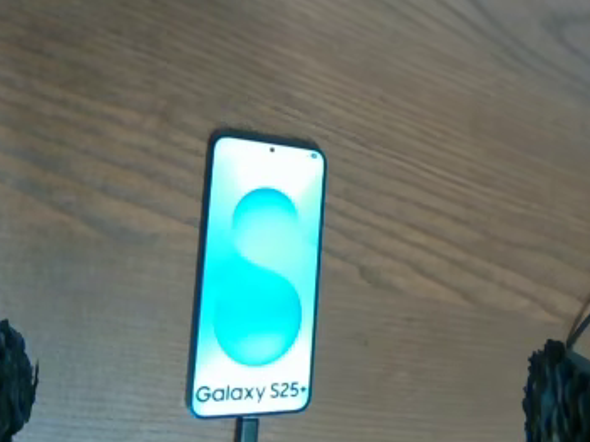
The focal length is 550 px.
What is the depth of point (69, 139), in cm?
28.2
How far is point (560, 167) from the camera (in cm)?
45.6
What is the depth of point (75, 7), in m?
0.288
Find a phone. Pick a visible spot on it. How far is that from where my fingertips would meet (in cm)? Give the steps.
Where the fingertips would meet: pixel (273, 377), depth ~ 9.5 cm
Phone: pixel (262, 226), depth ~ 31.8 cm
Ahead = object depth - fingertip depth = 31.8 - 9.5 = 22.3 cm
Right of the fingertips ~ -0.9 cm
Down from the fingertips ~ -0.8 cm
Straight-line distance = sqrt(ahead**2 + right**2 + down**2) = sqrt(22.3**2 + (-0.9)**2 + (-0.8)**2) = 22.3 cm
